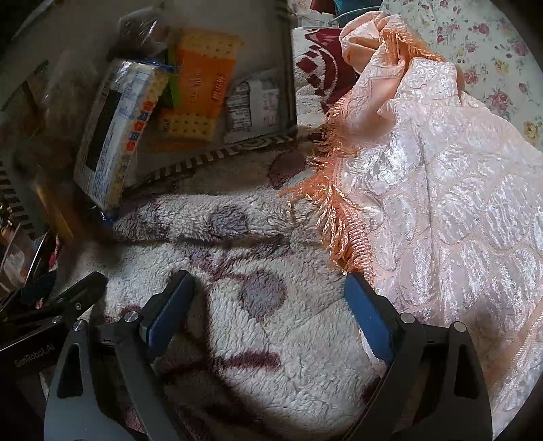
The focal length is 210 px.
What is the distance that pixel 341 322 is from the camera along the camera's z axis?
8.9 centimetres

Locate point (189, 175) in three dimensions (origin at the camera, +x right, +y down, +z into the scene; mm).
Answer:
(-70, -41, 171)

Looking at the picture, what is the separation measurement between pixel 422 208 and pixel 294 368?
0.336 ft

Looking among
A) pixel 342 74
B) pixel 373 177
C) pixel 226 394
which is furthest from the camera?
pixel 342 74

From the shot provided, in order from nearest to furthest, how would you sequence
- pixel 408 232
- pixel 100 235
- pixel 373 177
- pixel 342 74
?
pixel 408 232 < pixel 373 177 < pixel 100 235 < pixel 342 74

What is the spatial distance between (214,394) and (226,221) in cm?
9.1

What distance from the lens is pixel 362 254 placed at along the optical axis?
104mm

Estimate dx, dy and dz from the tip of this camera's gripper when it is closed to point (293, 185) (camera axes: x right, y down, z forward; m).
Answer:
(0.017, -0.064, 0.025)

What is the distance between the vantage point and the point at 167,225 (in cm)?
12.1

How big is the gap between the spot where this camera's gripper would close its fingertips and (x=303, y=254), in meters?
0.03

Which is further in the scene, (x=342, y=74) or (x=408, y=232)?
(x=342, y=74)

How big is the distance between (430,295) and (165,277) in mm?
144

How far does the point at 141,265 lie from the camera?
0.12m

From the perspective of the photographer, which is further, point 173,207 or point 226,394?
point 173,207

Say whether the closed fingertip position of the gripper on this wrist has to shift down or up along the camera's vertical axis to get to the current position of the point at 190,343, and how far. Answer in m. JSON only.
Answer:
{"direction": "down", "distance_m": 0.023}

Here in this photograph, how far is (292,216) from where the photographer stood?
118mm

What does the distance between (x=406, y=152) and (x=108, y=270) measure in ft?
0.70

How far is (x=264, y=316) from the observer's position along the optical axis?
9.4 centimetres

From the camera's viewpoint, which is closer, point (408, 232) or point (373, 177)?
point (408, 232)

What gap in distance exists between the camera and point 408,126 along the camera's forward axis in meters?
0.11

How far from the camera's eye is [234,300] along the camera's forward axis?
0.331ft

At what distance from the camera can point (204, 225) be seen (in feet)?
0.38

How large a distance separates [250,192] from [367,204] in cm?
7.7

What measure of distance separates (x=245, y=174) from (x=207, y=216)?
2.51 inches

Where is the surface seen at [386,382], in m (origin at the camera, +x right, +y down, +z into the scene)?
(0.033, 0.046, 0.039)

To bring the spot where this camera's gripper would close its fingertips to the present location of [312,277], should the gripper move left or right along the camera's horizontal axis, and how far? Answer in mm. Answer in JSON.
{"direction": "right", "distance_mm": 22}

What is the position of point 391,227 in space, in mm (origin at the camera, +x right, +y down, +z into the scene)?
(67, 3, 100)
